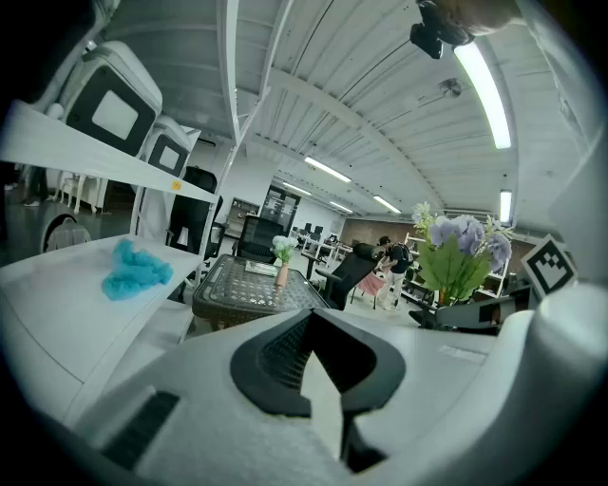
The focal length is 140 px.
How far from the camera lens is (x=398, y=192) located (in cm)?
340.5

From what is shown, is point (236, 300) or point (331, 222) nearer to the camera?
point (236, 300)

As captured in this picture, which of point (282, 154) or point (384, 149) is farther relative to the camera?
point (282, 154)

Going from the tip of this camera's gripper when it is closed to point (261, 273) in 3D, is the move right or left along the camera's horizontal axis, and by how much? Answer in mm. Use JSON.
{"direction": "left", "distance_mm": 284}

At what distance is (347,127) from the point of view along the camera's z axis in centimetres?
201.5

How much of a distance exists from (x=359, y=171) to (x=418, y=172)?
1.40 m

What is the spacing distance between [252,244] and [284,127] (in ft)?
8.50

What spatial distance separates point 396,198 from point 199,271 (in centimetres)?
486.0

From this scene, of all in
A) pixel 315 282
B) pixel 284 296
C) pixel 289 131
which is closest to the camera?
pixel 284 296

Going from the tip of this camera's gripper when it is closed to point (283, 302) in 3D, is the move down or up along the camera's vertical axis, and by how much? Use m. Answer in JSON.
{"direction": "down", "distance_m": 0.237}

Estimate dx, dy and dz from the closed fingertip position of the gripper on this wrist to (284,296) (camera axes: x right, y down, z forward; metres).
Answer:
(-0.112, 0.231, 0.598)

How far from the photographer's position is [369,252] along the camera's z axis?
137.1cm

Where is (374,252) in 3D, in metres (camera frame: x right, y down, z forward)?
(0.683, 0.103, 1.320)

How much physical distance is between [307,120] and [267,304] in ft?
9.53

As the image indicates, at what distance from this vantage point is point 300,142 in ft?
9.71

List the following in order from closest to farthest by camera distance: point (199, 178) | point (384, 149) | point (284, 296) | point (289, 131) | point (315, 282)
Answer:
1. point (284, 296)
2. point (199, 178)
3. point (315, 282)
4. point (384, 149)
5. point (289, 131)

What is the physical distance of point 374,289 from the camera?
7.997 feet

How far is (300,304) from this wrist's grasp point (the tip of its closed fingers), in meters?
0.63

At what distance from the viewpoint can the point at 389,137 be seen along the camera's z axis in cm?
183.2

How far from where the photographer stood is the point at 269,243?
5.639 feet

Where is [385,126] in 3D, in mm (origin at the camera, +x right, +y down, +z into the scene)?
(1220, -1749, 1666)

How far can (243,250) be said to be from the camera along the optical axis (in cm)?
157.3

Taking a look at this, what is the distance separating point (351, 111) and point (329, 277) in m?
2.29

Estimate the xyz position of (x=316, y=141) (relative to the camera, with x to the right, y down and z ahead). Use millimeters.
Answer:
(258, -2149, 2724)

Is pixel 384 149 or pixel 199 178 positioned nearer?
pixel 199 178

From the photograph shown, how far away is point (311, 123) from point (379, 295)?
359.1cm

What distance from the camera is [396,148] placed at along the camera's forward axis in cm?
199.0
